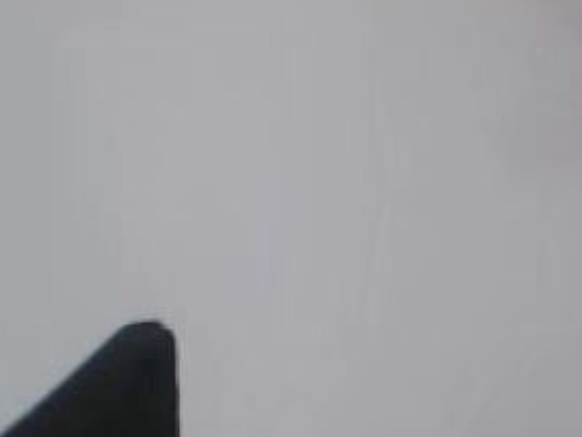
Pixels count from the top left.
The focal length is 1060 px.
What depth does the camera see the spot at pixel (375, 241) at? Use millimetres.
About 396 millimeters.
Work out how far the spot at pixel (81, 234) is from the camera's viewpoint. Use millimetres.
It's 409 millimeters away.
Guess how far the spot at pixel (448, 154) is from the lens. Use millimetres.
416 millimeters or so.
How far apart are the spot at pixel (135, 191) and the spot at pixel (187, 405) in real space, point to point? Use millimetres.
Roughly 91 millimeters in a straight line.
What's the length of the vector from the spot at pixel (223, 200) to the spot at pixel (375, 241)? Use millimetres.
I get 61 millimeters.
